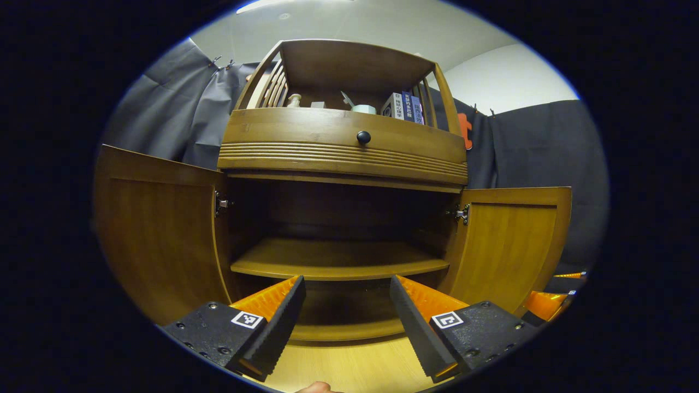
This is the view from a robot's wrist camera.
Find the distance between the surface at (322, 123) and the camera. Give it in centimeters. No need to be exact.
30 centimeters from the camera.

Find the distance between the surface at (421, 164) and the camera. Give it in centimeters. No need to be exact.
33 centimeters from the camera.

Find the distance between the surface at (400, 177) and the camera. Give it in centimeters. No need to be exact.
32 centimeters from the camera.

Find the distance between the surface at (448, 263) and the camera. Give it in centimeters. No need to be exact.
36 centimeters from the camera.

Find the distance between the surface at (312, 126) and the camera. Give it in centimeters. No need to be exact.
29 centimeters from the camera.

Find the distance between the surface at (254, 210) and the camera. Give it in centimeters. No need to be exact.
47 centimeters from the camera.

